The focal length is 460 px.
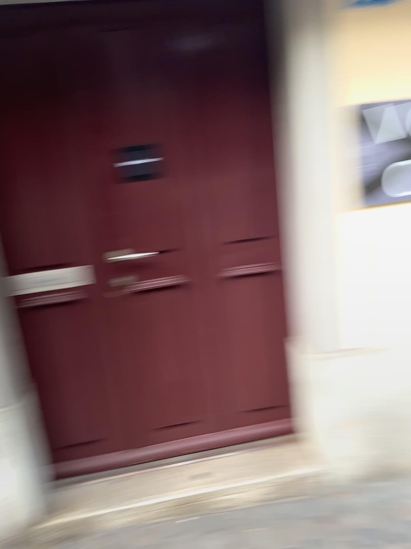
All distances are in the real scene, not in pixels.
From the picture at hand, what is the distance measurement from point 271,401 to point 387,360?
57cm

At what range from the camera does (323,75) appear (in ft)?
5.63

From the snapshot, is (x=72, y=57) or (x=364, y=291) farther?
(x=364, y=291)

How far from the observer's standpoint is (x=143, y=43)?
1754 mm

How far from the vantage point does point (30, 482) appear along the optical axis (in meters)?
1.86

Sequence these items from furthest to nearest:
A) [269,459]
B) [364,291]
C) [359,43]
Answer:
[269,459]
[364,291]
[359,43]

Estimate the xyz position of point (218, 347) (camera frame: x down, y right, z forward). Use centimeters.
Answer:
(34, 5, 208)

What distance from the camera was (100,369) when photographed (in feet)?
6.55

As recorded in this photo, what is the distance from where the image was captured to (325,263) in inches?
72.6

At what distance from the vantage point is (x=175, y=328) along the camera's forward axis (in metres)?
2.02

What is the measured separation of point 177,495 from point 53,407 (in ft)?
2.13

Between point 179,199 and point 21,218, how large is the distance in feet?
2.09

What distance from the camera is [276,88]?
176cm

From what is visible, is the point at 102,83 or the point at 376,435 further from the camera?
the point at 376,435

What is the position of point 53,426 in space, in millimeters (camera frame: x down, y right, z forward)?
(675, -672, 2008)

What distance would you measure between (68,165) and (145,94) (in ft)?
1.35

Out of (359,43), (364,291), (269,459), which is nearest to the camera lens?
(359,43)

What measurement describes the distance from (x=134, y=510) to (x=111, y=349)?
664 mm

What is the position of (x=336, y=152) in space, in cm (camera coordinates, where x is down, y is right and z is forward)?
(-47, 50, 177)

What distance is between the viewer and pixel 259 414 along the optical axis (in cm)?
219

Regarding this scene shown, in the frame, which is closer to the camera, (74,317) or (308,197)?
(308,197)

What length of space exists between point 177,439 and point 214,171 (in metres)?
1.23

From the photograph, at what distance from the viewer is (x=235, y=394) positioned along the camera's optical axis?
2146mm
